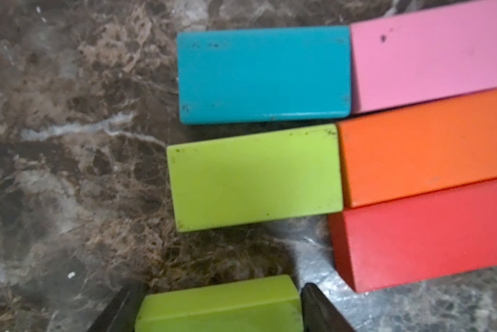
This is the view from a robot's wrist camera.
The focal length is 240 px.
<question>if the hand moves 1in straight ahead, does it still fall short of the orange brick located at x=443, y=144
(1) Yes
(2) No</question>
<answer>2</answer>
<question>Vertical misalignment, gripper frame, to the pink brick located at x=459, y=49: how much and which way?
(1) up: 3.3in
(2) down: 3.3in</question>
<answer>1</answer>
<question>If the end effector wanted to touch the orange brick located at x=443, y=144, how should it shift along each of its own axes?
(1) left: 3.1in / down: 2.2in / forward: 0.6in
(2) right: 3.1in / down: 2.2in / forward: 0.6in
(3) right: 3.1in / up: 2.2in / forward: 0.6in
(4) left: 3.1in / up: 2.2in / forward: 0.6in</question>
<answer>3</answer>
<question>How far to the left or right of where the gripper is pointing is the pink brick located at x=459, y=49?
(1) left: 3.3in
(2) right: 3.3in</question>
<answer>2</answer>
